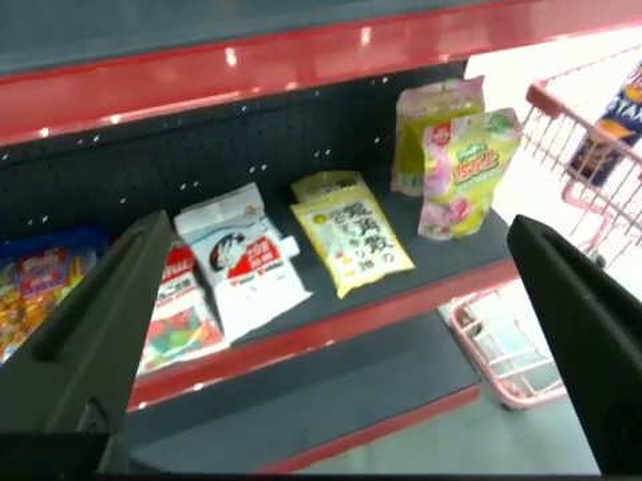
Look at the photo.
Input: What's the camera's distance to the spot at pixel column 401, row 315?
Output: 683 mm.
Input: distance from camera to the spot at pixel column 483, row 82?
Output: 729 mm.
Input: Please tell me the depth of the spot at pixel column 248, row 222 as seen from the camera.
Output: 678 mm.
